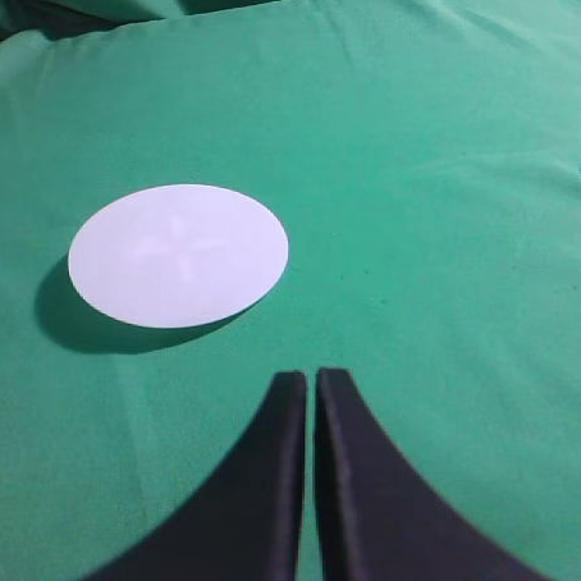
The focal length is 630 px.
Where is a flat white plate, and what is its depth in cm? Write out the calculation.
Pixel: (177, 255)
Endpoints: (68, 256), (288, 256)
Size in pixels = 288 - 68 = 220 px
True size ≈ 11.8 cm
Distance = focal length × true size / size in pixels = 630 × 11.8 / 220 = 33.8 cm
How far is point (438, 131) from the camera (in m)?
0.427
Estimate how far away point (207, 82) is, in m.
0.527
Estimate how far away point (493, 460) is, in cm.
24.1
